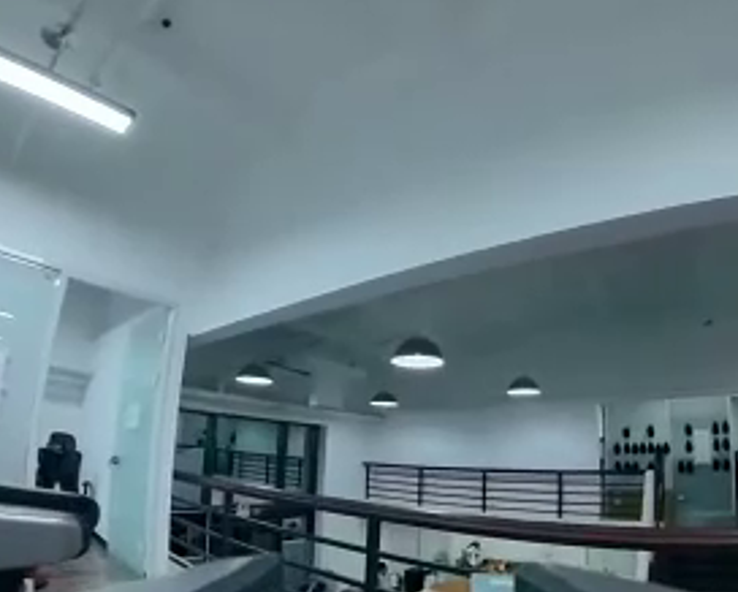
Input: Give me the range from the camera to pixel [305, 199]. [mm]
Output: 2755 millimeters
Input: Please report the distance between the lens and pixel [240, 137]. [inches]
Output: 123.8 inches
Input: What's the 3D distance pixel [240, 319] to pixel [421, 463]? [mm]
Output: 5580 millimeters
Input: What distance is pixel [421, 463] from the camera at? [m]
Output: 7.191 meters
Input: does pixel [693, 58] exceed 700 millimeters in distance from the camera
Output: yep
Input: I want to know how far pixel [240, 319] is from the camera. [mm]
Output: 2845 millimeters
